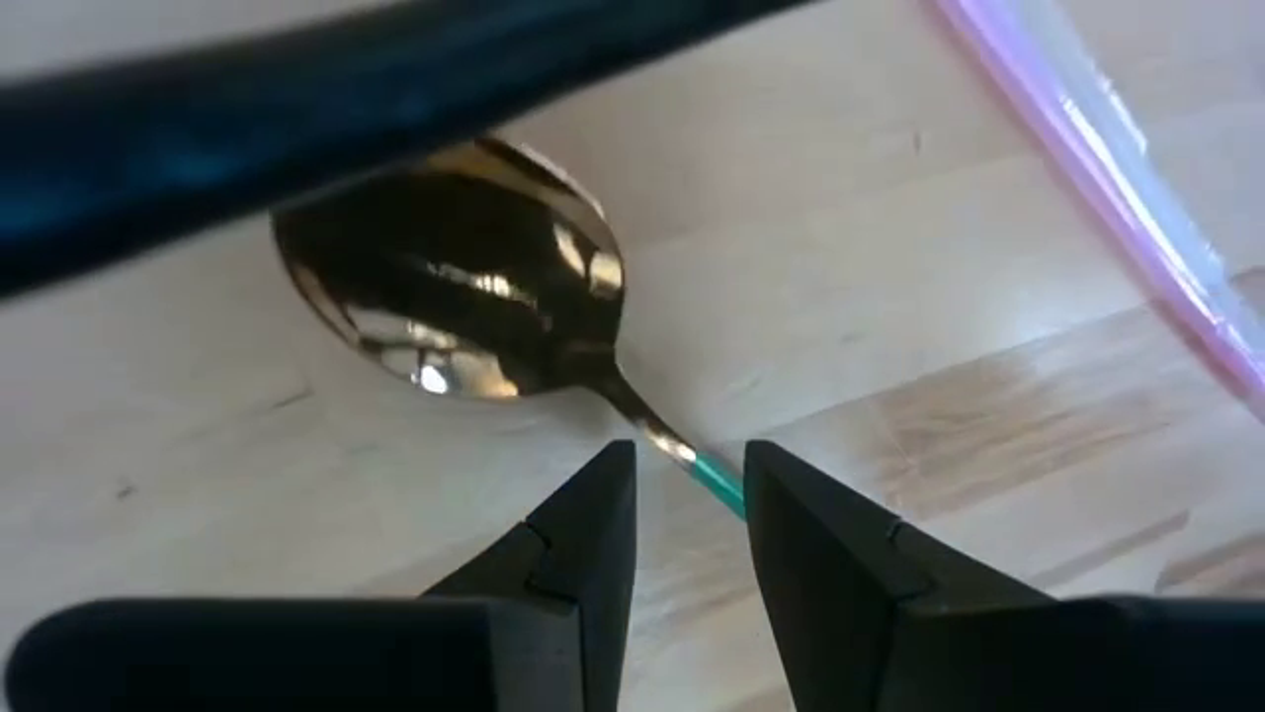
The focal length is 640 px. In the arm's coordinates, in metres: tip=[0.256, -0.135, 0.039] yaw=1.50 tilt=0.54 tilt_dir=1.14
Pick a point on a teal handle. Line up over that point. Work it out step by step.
Teal handle: pixel (708, 473)
Spot straight below the gripper: (655, 431)
Offset right in the image ≈ 0.011 m
Offset up in the image ≈ -0.014 m
Image right, in the arm's axes = (cos(yaw), sin(yaw)) = (cos(1.50), sin(1.50)) = (0.071, 0.997)
Image up, in the arm's axes = (-sin(yaw), cos(yaw)) = (-0.997, 0.071)
Move = offset right × image right + offset up × image up = 0.011 × (0.071, 0.997) + (-0.014) × (-0.997, 0.071) = (0.015, 0.010) m
New position = tip + move = (0.256, -0.135) + (0.015, 0.010) = (0.271, -0.125) m
Distance to move = √(0.015² + 0.010²) = 0.018 m
Lined up to begin with (within 0.02 m)? 0.018 < 0.02, so yes
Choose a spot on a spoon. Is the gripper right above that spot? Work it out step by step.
Spoon: pixel (455, 264)
Spot straight below the gripper: (655, 431)
Offset right in the image ≈ -0.031 m
Offset up in the image ≈ 0.038 m
Image right, in the arm's axes = (cos(yaw), sin(yaw)) = (cos(1.50), sin(1.50)) = (0.071, 0.997)
Image up, in the arm's axes = (-sin(yaw), cos(yaw)) = (-0.997, 0.071)
Move = offset right × image right + offset up × image up = -0.031 × (0.071, 0.997) + 0.038 × (-0.997, 0.071) = (-0.040, -0.028) m
New position = tip + move = (0.256, -0.135) + (-0.040, -0.028) = (0.216, -0.163) m
Distance to move = √((-0.040)² + (-0.028)²) = 0.049 m
Lined up (within 0.02 m)? 0.049 ≥ 0.02, so no
